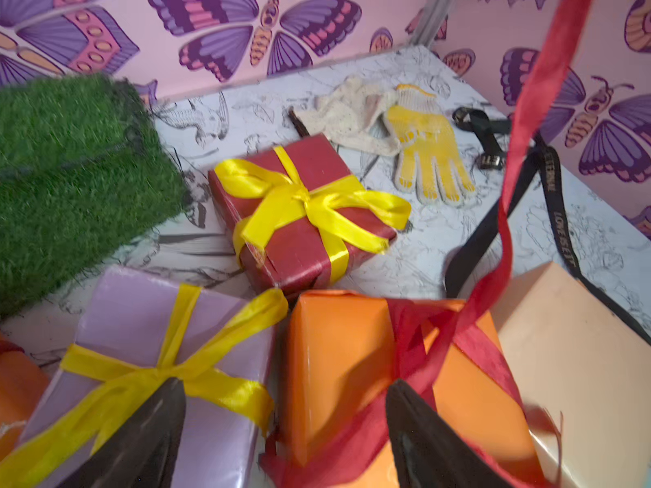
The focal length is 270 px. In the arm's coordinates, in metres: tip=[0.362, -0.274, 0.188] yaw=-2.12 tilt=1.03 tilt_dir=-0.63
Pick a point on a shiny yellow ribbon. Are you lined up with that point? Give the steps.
Shiny yellow ribbon: at (103, 410)
Where the gripper would land if lowered vertically: (265, 406)
Error right in the image ≈ -0.094 m
Error up in the image ≈ -0.004 m
Image right, in the arm's axes = (cos(yaw), sin(yaw)) = (cos(-2.12), sin(-2.12)) = (-0.522, -0.853)
Image up, in the arm's axes = (-sin(yaw), cos(yaw)) = (0.853, -0.522)
Move = error right * image right + error up * image up = -0.094 * (-0.522, -0.853) + (-0.004) * (0.853, -0.522) = (0.046, 0.082) m
New position = tip + move = (0.362, -0.274) + (0.046, 0.082) = (0.408, -0.192) m
Distance to move = sqrt(0.046^2 + 0.082^2) = 0.094 m
Lined up (within 0.02 m)? 0.094 >= 0.02, so no
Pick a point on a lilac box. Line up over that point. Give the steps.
Lilac box: at (123, 326)
Where the gripper would land if lowered vertically: (265, 406)
Error right in the image ≈ -0.099 m
Error up in the image ≈ 0.043 m
Image right, in the arm's axes = (cos(yaw), sin(yaw)) = (cos(-2.12), sin(-2.12)) = (-0.522, -0.853)
Image up, in the arm's axes = (-sin(yaw), cos(yaw)) = (0.853, -0.522)
Move = error right * image right + error up * image up = -0.099 * (-0.522, -0.853) + 0.043 * (0.853, -0.522) = (0.088, 0.062) m
New position = tip + move = (0.362, -0.274) + (0.088, 0.062) = (0.450, -0.212) m
Distance to move = sqrt(0.088^2 + 0.062^2) = 0.108 m
Lined up to begin with (within 0.02 m)? 0.108 >= 0.02, so no
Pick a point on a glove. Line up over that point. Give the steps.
Glove: at (429, 158)
Where the gripper would land if lowered vertically: (265, 406)
Error right in the image ≈ 0.242 m
Error up in the image ≈ 0.313 m
Image right, in the arm's axes = (cos(yaw), sin(yaw)) = (cos(-2.12), sin(-2.12)) = (-0.522, -0.853)
Image up, in the arm's axes = (-sin(yaw), cos(yaw)) = (0.853, -0.522)
Move = error right * image right + error up * image up = 0.242 * (-0.522, -0.853) + 0.313 * (0.853, -0.522) = (0.141, -0.370) m
New position = tip + move = (0.362, -0.274) + (0.141, -0.370) = (0.503, -0.644) m
Distance to move = sqrt(0.141^2 + (-0.370)^2) = 0.396 m
Lined up to begin with (within 0.02 m)? 0.396 >= 0.02, so no
